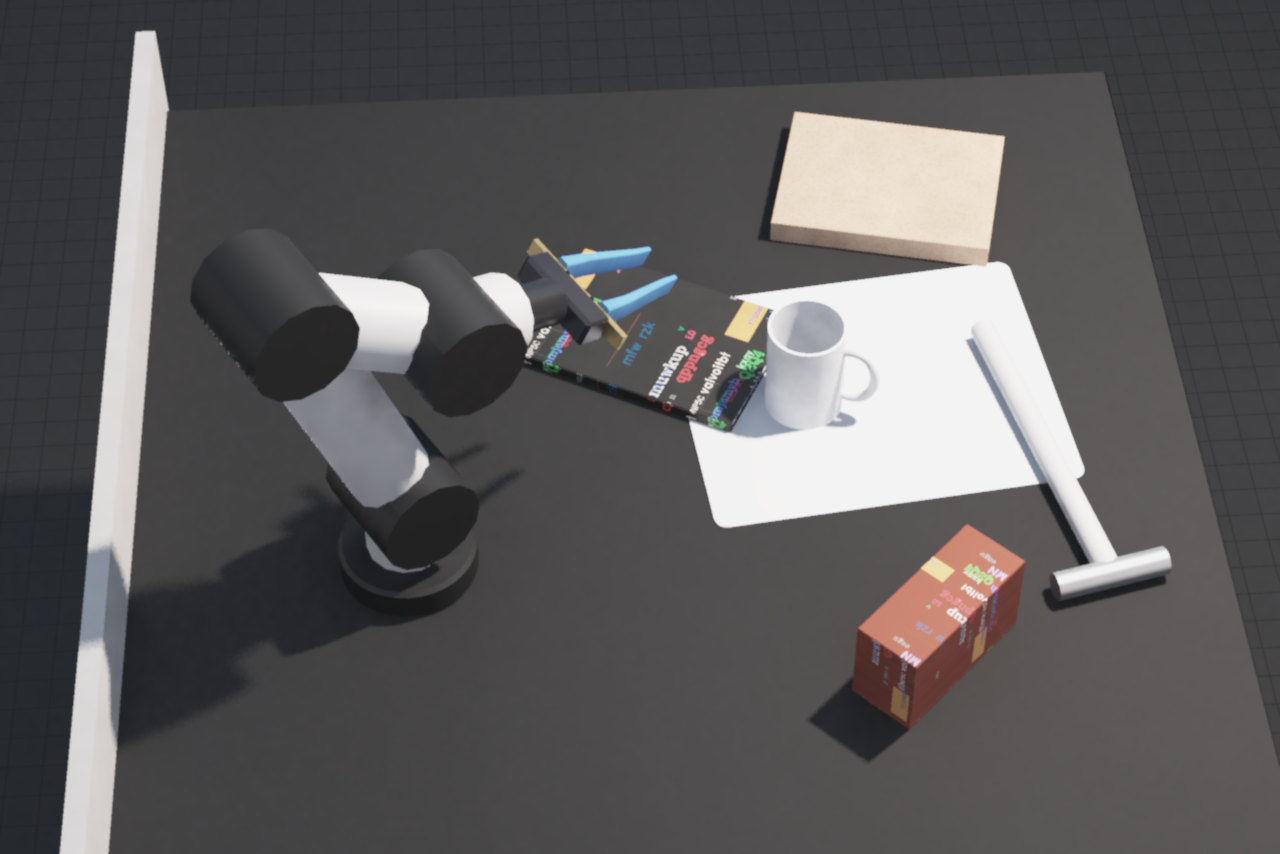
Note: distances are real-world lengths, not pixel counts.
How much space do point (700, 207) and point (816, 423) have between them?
1.082ft

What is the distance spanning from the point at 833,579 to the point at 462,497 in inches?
14.27

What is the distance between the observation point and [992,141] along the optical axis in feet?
9.778

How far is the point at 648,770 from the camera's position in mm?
2484

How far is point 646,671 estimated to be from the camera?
255.6cm

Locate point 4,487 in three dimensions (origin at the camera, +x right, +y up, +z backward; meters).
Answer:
(-0.883, -0.084, -3.913)

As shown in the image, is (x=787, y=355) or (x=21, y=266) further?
(x=21, y=266)

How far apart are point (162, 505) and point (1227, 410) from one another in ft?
6.045

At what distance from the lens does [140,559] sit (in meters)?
2.644

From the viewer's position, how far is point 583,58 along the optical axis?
14.782 ft

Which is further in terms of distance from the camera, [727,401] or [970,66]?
[970,66]

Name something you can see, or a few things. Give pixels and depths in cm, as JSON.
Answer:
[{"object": "box", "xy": [937, 626], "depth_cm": 247.2}, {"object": "mug", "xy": [810, 364], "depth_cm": 267.7}]

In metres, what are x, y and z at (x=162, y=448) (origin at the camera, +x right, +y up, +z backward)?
(-0.464, -0.021, -2.736)

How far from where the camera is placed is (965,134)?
2.988 metres

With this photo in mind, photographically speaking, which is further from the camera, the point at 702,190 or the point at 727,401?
the point at 702,190

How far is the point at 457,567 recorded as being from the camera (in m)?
2.592

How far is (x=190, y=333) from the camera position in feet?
9.311

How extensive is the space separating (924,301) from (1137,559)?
39.8cm
